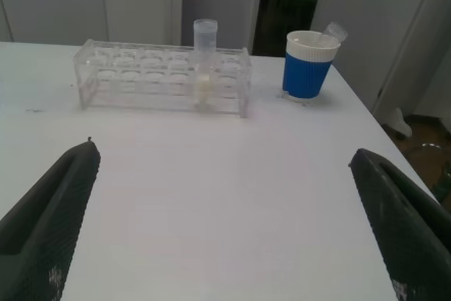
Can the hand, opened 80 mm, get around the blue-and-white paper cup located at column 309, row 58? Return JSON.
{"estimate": true}
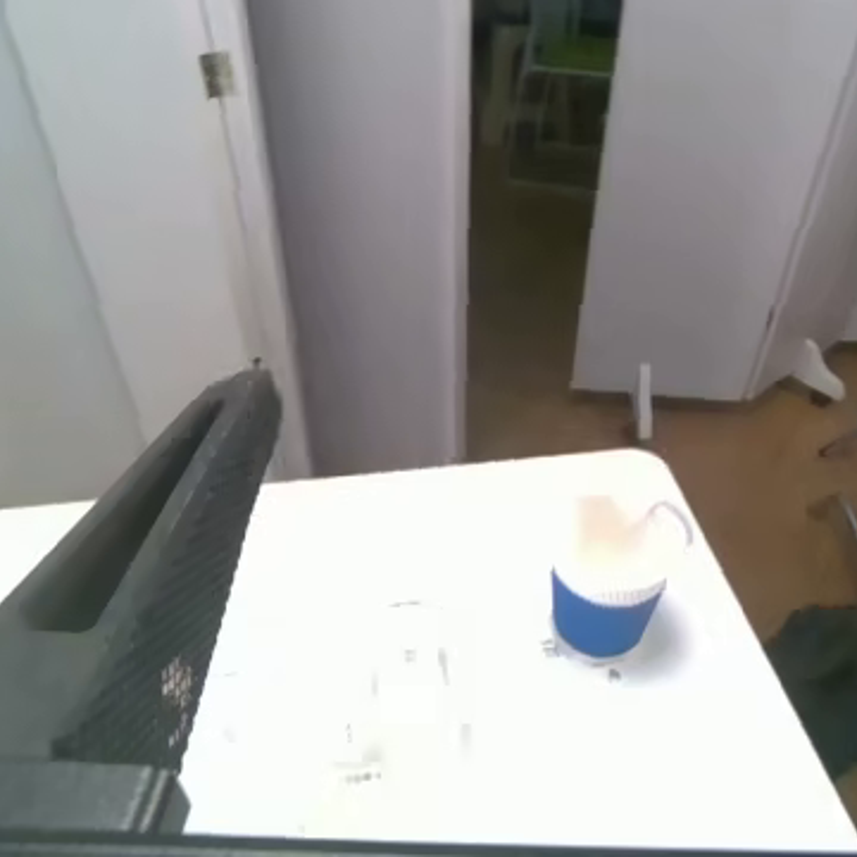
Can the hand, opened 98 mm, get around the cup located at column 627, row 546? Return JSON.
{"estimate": true}
